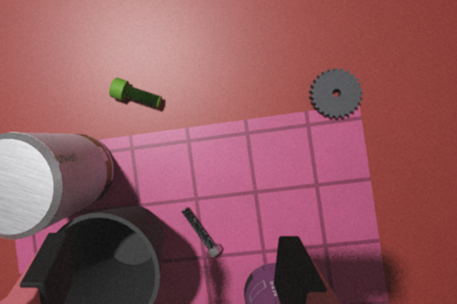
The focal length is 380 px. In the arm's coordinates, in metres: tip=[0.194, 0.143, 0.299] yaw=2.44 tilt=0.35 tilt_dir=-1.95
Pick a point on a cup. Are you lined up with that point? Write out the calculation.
Cup: pixel (115, 256)
Going straight down, the gripper lands at: (200, 186)
Offset right in the picture ≈ -0.076 m
Offset up in the picture ≈ -0.065 m
Picture right, in the arm's axes = (cos(yaw), sin(yaw)) = (cos(2.44), sin(2.44)) = (-0.764, 0.645)
Picture up, in the arm's axes = (-sin(yaw), cos(yaw)) = (-0.645, -0.764)
Move = offset right × picture right + offset up × picture up = -0.076 × (-0.764, 0.645) + (-0.065) × (-0.645, -0.764) = (0.100, 0.001) m
Goal = tip + move = (0.194, 0.143) + (0.100, 0.001) = (0.294, 0.144) m
Distance to move = √(0.100² + 0.001²) = 0.100 m
Lined up (within 0.02 m)? 0.100 ≥ 0.02, so no
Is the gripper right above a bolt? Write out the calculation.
Bolt: pixel (202, 234)
Going straight down, the gripper lands at: (200, 186)
Offset right in the picture ≈ 0.002 m
Offset up in the picture ≈ -0.040 m
Picture right, in the arm's axes = (cos(yaw), sin(yaw)) = (cos(2.44), sin(2.44)) = (-0.764, 0.645)
Picture up, in the arm's axes = (-sin(yaw), cos(yaw)) = (-0.645, -0.764)
Move = offset right × picture right + offset up × picture up = 0.002 × (-0.764, 0.645) + (-0.040) × (-0.645, -0.764) = (0.024, 0.032) m
Goal = tip + move = (0.194, 0.143) + (0.024, 0.032) = (0.218, 0.175) m
Distance to move = √(0.024² + 0.032²) = 0.040 m
Lined up (within 0.02 m)? 0.040 ≥ 0.02, so no
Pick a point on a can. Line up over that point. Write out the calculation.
Can: pixel (33, 180)
Going straight down, the gripper lands at: (200, 186)
Offset right in the picture ≈ -0.094 m
Offset up in the picture ≈ 0.016 m
Picture right, in the arm's axes = (cos(yaw), sin(yaw)) = (cos(2.44), sin(2.44)) = (-0.764, 0.645)
Picture up, in the arm's axes = (-sin(yaw), cos(yaw)) = (-0.645, -0.764)
Move = offset right × picture right + offset up × picture up = -0.094 × (-0.764, 0.645) + 0.016 × (-0.645, -0.764) = (0.061, -0.073) m
Goal = tip + move = (0.194, 0.143) + (0.061, -0.073) = (0.255, 0.070) m
Distance to move = √(0.061² + (-0.073)²) = 0.095 m
Lined up to begin with (within 0.02 m)? 0.095 ≥ 0.02, so no
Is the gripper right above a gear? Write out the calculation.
Gear: pixel (343, 88)
Going straight down, the gripper lands at: (200, 186)
Offset right in the picture ≈ 0.118 m
Offset up in the picture ≈ 0.084 m
Picture right, in the arm's axes = (cos(yaw), sin(yaw)) = (cos(2.44), sin(2.44)) = (-0.764, 0.645)
Picture up, in the arm's axes = (-sin(yaw), cos(yaw)) = (-0.645, -0.764)
Move = offset right × picture right + offset up × picture up = 0.118 × (-0.764, 0.645) + 0.084 × (-0.645, -0.764) = (-0.144, 0.012) m
Goal = tip + move = (0.194, 0.143) + (-0.144, 0.012) = (0.050, 0.155) m
Distance to move = √((-0.144)² + 0.012²) = 0.144 m
Lined up (within 0.02 m)? 0.144 ≥ 0.02, so no
